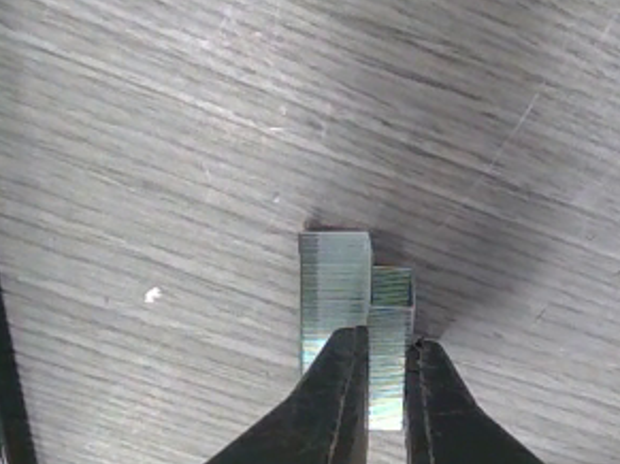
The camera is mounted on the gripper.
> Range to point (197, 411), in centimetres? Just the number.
17.2
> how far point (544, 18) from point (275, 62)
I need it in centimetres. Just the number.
4.2
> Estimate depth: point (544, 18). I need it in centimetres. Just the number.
12.2
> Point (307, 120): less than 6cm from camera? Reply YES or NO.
NO
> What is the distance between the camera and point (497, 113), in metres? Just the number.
0.131
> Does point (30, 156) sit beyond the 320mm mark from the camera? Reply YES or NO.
NO
